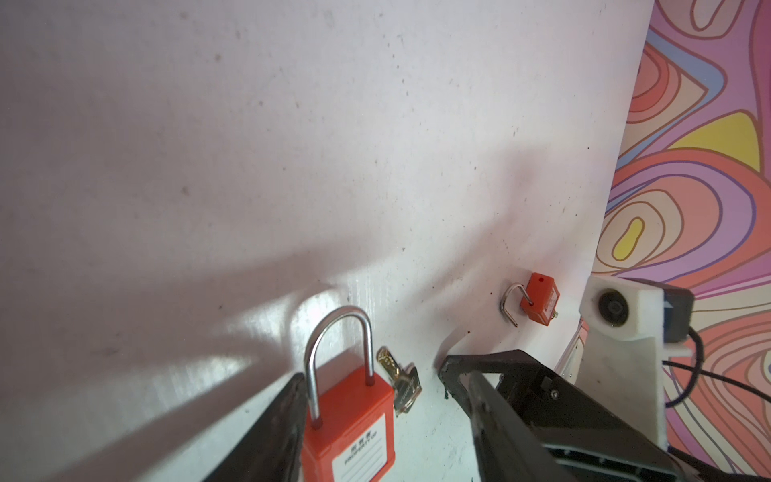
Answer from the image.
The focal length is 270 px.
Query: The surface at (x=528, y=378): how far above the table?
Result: 4.2 cm
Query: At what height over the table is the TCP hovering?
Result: 3.1 cm
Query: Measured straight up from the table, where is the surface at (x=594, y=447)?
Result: 8.6 cm
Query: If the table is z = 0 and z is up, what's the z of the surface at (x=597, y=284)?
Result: 6.5 cm
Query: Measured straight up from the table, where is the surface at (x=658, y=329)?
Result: 9.6 cm
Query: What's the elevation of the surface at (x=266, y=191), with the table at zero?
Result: 0.0 cm
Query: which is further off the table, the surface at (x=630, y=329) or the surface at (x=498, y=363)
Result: the surface at (x=630, y=329)
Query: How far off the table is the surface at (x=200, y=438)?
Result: 0.0 cm
